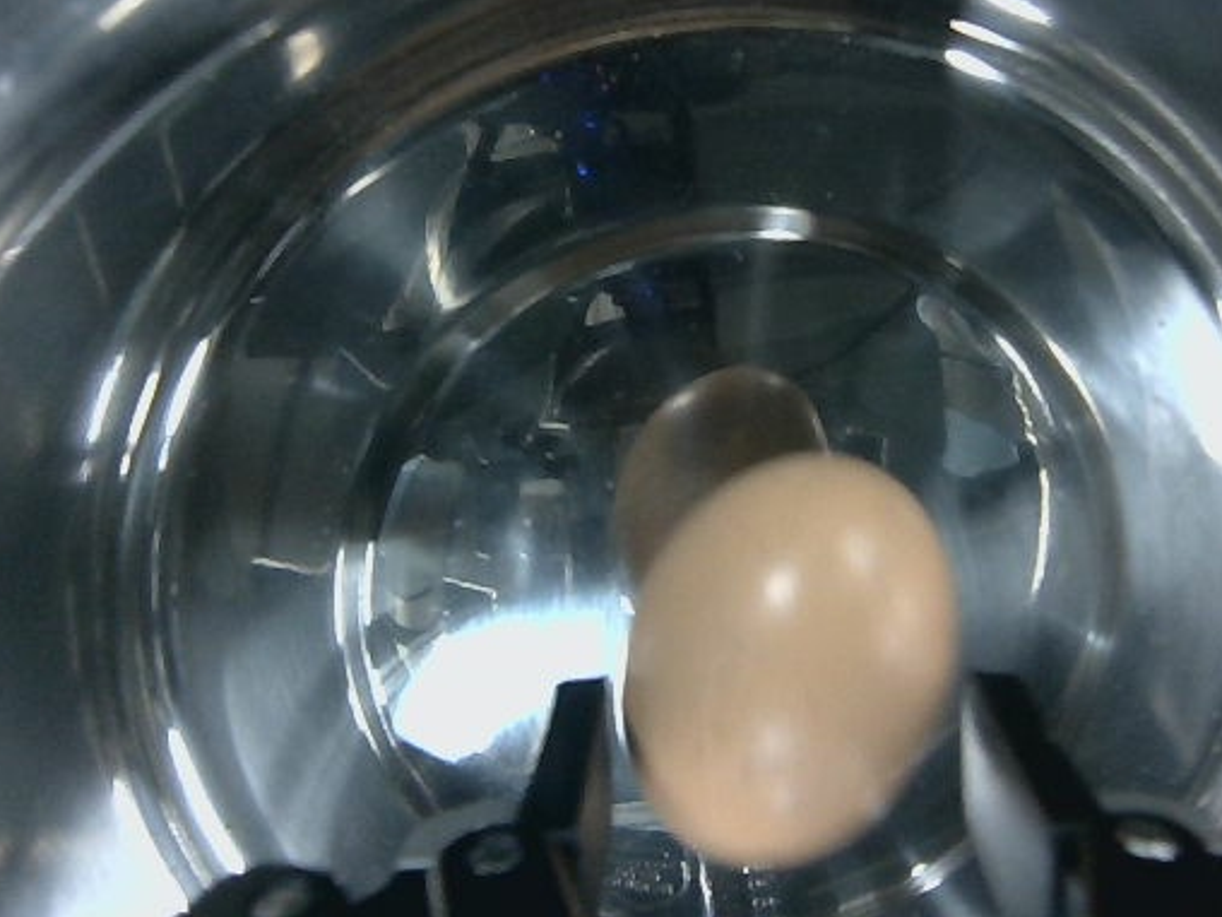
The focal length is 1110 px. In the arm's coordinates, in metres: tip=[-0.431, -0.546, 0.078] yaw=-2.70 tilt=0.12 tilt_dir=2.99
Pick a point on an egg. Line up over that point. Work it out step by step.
Egg: at (792, 653)
Where the gripper would land: (785, 745)
Offset right in the picture ~ -0.003 m
Offset up in the picture ~ 0.025 m
Picture right, in the arm's axes = (cos(yaw), sin(yaw)) = (cos(-2.70), sin(-2.70)) = (-0.904, -0.427)
Picture up, in the arm's axes = (-sin(yaw), cos(yaw)) = (0.427, -0.904)
Move = offset right * picture right + offset up * picture up = -0.003 * (-0.904, -0.427) + 0.025 * (0.427, -0.904) = (0.013, -0.021) m
New position = tip + move = (-0.431, -0.546) + (0.013, -0.021) = (-0.418, -0.567) m
Length of the move = sqrt(0.013**2 + (-0.021)**2) = 0.025 m
Lined up to begin with (within 0.02 m)? 0.025 >= 0.02, so no
